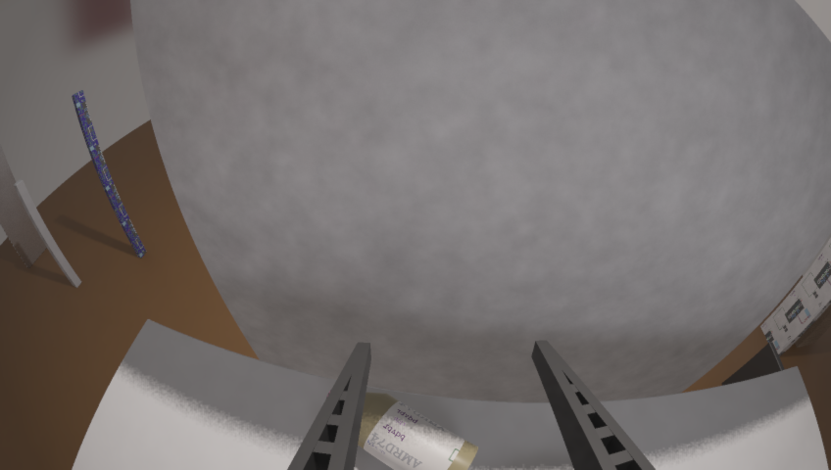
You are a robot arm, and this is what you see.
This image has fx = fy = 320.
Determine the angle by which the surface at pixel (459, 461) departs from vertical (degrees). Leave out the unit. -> 86
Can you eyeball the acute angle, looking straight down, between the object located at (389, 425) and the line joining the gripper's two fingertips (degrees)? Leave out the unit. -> 33
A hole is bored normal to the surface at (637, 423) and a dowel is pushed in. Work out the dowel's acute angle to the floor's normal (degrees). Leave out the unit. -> 0
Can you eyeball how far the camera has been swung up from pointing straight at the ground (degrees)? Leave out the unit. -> 50
